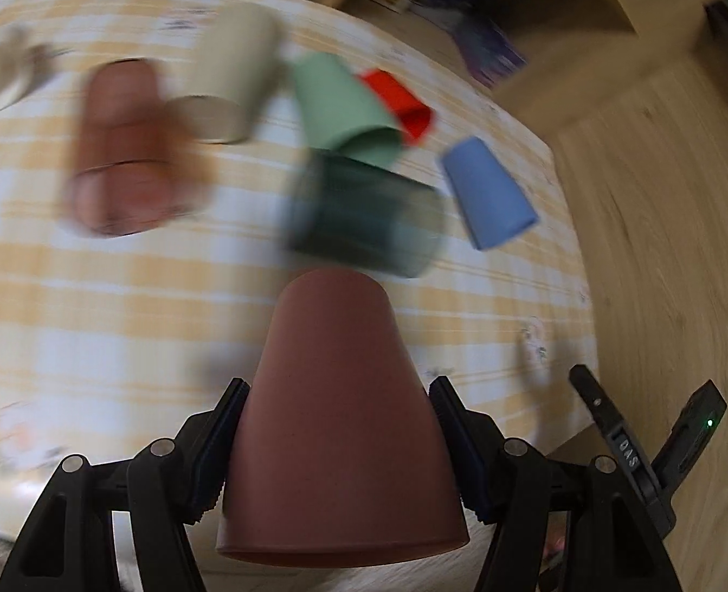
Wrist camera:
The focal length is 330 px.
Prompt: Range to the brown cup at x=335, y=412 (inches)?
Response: 3.1

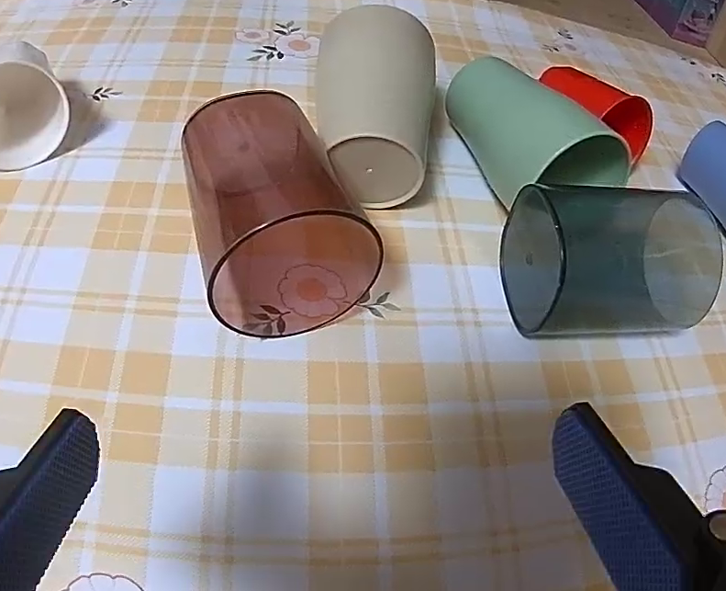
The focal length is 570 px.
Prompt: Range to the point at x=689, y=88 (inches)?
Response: 18.9

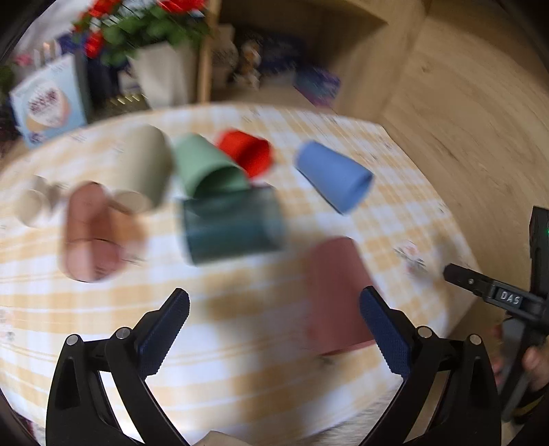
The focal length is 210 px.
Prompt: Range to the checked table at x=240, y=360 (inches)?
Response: 6.4

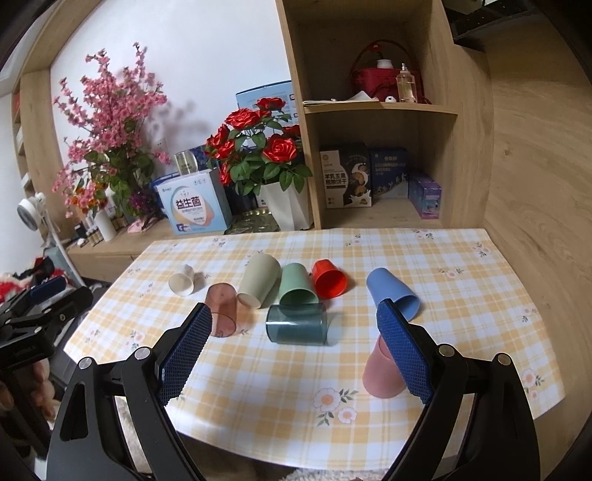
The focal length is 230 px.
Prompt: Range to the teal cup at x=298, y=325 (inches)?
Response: 13.2

